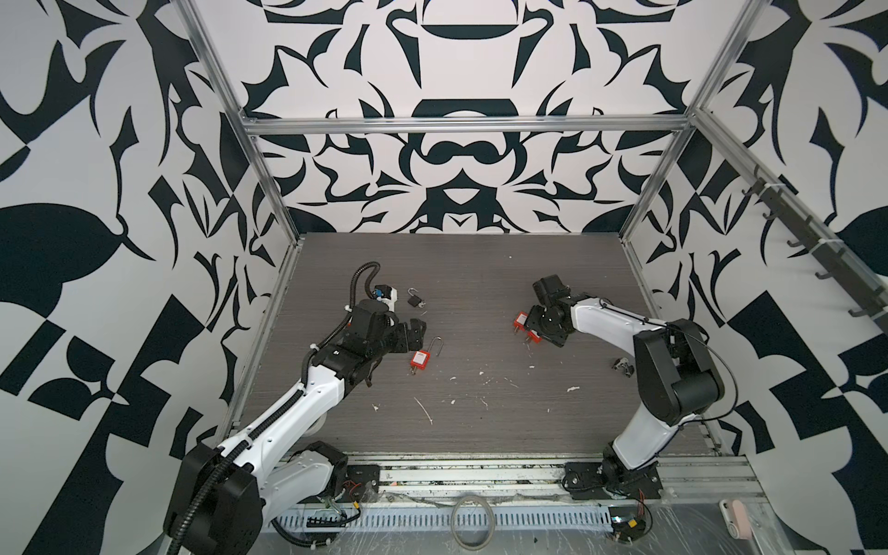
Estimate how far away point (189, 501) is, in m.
0.407
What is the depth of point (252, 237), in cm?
104.5
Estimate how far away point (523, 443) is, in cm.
81.2
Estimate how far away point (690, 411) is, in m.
0.490
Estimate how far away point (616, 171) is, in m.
1.113
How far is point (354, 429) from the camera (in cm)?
83.3
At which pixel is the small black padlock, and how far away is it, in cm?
(414, 300), 106.6 cm
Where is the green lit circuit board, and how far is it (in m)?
(627, 522), 0.718 m
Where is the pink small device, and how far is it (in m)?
(734, 513), 0.689 m
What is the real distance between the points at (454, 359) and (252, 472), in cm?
58.9
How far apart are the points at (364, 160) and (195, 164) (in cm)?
43.1
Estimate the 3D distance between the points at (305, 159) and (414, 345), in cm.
68.4
